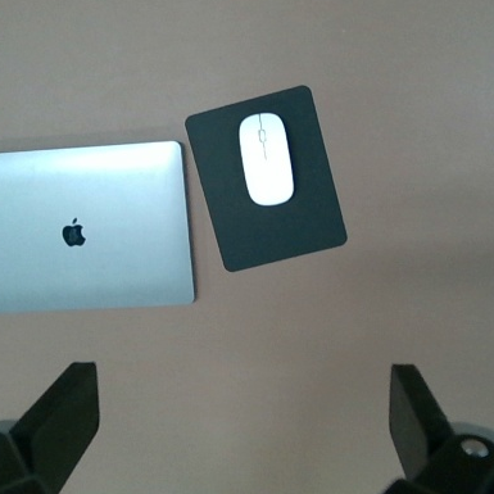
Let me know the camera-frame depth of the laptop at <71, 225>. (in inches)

Roughly 25.3 in from the viewpoint.

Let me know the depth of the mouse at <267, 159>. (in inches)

Roughly 24.0 in from the viewpoint.

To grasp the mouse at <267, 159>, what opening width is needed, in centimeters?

Probably around 5.7 cm.

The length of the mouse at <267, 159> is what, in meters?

It's 0.112 m long.

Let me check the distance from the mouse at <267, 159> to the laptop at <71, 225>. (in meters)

Straight line: 0.270 m.

